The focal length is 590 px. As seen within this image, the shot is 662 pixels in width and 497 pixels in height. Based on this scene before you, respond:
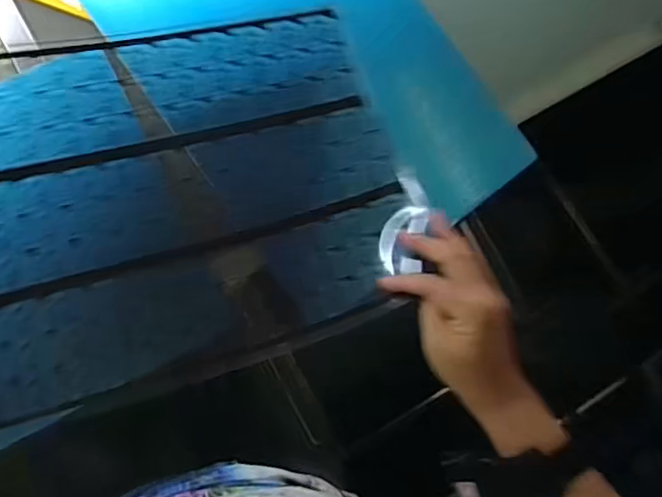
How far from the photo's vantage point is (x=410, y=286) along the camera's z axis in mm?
525

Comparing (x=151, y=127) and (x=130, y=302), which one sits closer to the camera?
(x=130, y=302)

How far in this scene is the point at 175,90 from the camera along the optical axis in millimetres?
572

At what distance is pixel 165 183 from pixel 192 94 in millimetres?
99

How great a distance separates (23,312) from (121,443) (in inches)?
23.90

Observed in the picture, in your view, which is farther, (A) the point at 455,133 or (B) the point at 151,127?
(A) the point at 455,133

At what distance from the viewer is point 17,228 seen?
19.65 inches

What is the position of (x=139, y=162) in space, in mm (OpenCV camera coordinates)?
(-187, -84, 546)

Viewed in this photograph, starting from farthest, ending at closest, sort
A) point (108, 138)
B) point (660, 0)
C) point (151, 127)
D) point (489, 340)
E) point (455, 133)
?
point (660, 0) > point (455, 133) > point (151, 127) > point (108, 138) > point (489, 340)

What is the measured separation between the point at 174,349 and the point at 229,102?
253 mm

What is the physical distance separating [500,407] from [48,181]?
0.427 metres

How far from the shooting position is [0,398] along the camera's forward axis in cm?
48.7

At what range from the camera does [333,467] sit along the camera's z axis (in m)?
1.192

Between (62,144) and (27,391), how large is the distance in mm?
226

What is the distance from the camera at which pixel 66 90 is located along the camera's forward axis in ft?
1.701

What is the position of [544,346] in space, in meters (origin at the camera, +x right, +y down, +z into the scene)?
(0.466, 0.215, 1.491)

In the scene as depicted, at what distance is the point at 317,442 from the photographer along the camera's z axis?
3.948 ft

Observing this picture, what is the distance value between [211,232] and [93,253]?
0.379 feet

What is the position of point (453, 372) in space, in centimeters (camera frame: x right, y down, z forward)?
(9.1, 9.6, 50.6)

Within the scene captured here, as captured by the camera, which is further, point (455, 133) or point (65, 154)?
point (455, 133)

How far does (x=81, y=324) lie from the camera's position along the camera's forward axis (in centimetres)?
52.0

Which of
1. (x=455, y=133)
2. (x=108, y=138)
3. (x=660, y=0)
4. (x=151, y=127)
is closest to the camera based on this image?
(x=108, y=138)

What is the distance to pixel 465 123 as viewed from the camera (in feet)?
2.513
